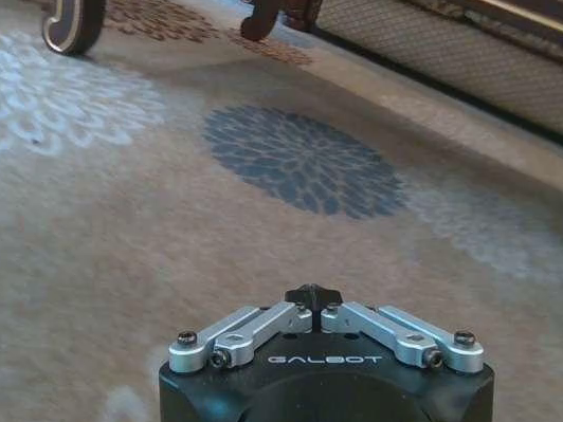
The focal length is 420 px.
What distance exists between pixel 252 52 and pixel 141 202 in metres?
0.855

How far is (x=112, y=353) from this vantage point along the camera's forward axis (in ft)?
1.054

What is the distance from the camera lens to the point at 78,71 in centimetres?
72.3

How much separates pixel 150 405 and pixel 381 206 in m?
0.464

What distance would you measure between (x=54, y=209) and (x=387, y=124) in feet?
2.707

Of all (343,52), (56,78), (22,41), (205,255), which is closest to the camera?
(205,255)

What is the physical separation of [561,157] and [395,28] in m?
0.770

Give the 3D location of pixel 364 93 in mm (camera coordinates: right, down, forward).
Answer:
(250, -354, 1231)

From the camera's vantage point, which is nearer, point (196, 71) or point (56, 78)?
point (56, 78)

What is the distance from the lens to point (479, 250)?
0.641m

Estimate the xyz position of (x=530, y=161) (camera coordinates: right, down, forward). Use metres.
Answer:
(0.735, -0.147, 1.192)

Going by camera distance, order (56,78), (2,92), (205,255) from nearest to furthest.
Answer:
(205,255) < (2,92) < (56,78)

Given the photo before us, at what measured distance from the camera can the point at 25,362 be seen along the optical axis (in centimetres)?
29.7

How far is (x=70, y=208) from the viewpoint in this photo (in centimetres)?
43.6

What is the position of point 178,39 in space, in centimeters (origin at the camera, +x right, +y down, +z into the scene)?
(-27.0, -45.0, 107.5)

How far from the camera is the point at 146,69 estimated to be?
83.3 centimetres

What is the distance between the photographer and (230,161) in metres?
0.629

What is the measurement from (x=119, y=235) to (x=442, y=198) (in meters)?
0.577

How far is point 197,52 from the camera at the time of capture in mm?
1029

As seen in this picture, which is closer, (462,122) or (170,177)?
(170,177)

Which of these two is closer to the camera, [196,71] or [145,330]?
[145,330]

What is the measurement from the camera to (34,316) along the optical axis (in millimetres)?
326

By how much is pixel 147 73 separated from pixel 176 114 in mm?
179
